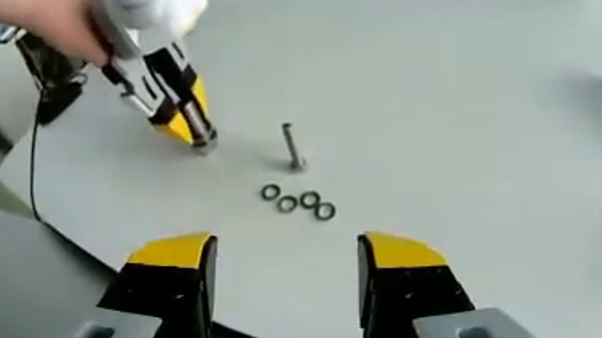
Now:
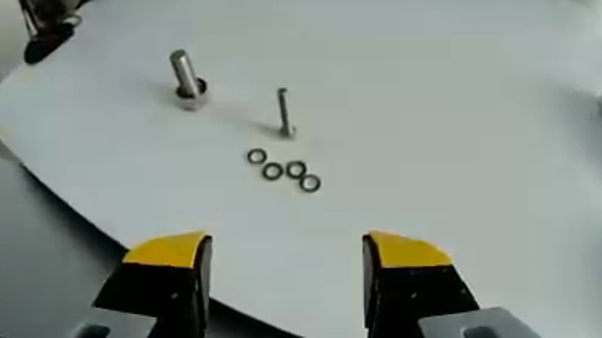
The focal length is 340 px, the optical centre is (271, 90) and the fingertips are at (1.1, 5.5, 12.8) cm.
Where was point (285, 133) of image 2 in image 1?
[295, 166]
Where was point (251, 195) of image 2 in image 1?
[268, 229]
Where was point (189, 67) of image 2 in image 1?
[197, 112]
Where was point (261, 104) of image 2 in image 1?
[269, 140]
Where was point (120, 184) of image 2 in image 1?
[142, 232]
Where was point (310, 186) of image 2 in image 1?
[325, 214]
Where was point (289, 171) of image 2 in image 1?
[303, 202]
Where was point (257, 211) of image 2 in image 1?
[275, 244]
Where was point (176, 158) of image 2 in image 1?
[192, 202]
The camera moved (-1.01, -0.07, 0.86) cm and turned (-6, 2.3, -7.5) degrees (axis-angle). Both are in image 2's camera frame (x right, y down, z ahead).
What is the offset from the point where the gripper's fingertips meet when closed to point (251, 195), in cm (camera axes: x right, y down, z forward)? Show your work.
Same point in image 1: (268, 229)
Lens distortion: too large to triangulate
Estimated depth ≈ 28.5 cm
Right of the camera ≈ -1.8 cm
Down from the camera ≈ 9.2 cm
From the fingertips = (right, down, depth) - fingertips = (-1.8, 9.2, 28.5) - (1.1, 5.5, 12.8) = (-2.9, 3.7, 15.7) cm
Between the fingers? no
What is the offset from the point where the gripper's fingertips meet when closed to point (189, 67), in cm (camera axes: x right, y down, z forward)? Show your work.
Same point in image 1: (197, 112)
Lens distortion: small
Without the rotation = (197, 112) rotated by (6, -2.3, 7.5) degrees = (183, 66)
Disparity in x = 183 - 189 = -6 px, too small to triangulate
Estimated depth ≈ 34.3 cm
Right of the camera ≈ -8.5 cm
Down from the camera ≈ -2.3 cm
From the fingertips = (right, down, depth) - fingertips = (-8.5, -2.3, 34.3) - (1.1, 5.5, 12.8) = (-9.6, -7.8, 21.5) cm
Between the fingers? no
